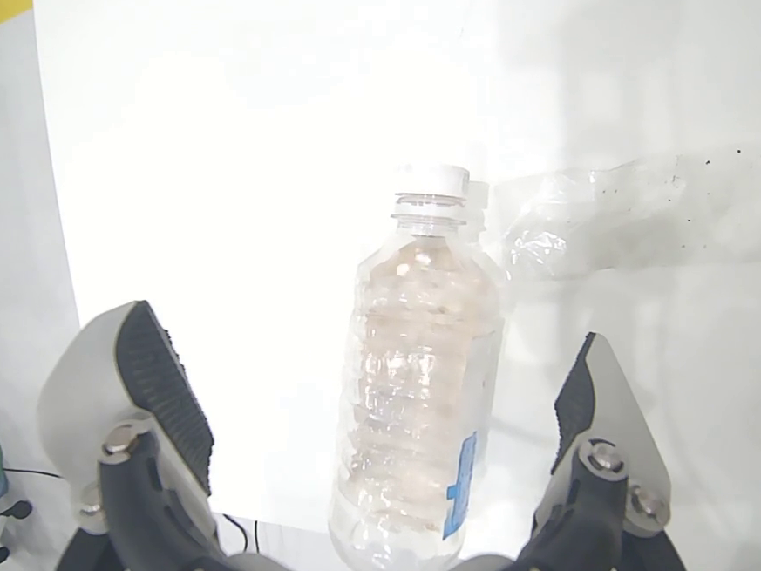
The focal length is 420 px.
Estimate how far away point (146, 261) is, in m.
0.26
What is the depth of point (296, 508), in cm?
26.2
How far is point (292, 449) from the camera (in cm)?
25.5
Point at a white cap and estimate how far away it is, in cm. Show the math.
Pixel: (442, 180)
Edges: (398, 176), (467, 184)
Apparent span = √((467 − 398)² + (184 − 176)²) = 69 px
Actual span ≈ 3.2 cm
Depth = focal length × actual span / apparent span = 420 × 3.2 / 69 = 19.5 cm
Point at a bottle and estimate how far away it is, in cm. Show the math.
Pixel: (426, 302)
Edges: (345, 364), (483, 383)
Apparent span = √((483 − 345)² + (383 − 364)²) = 139 px
Actual span ≈ 7.1 cm
Depth = focal length × actual span / apparent span = 420 × 7.1 / 139 = 21.5 cm
